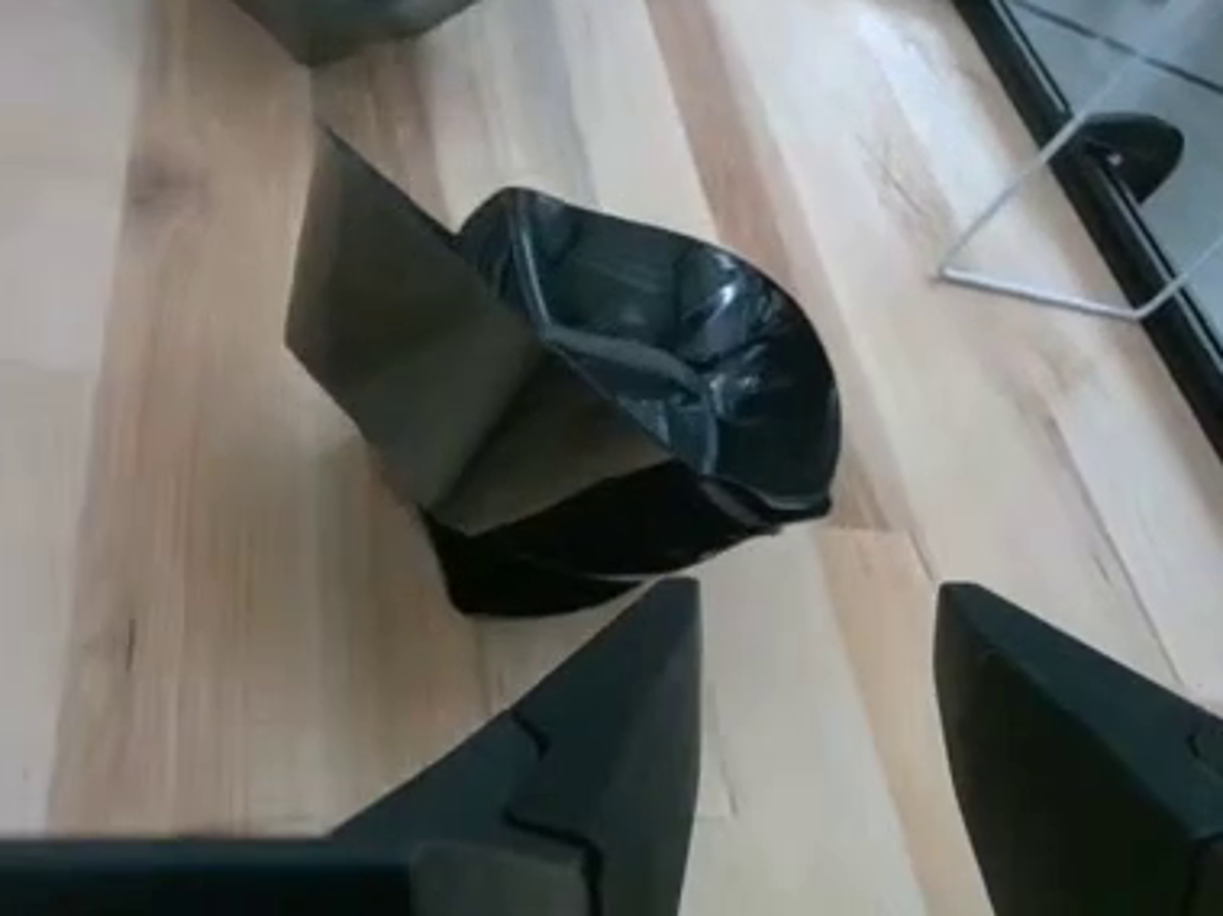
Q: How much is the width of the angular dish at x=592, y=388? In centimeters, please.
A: Around 10.8 centimeters, I'd say.
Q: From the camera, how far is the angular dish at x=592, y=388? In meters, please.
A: It's about 0.159 meters away.
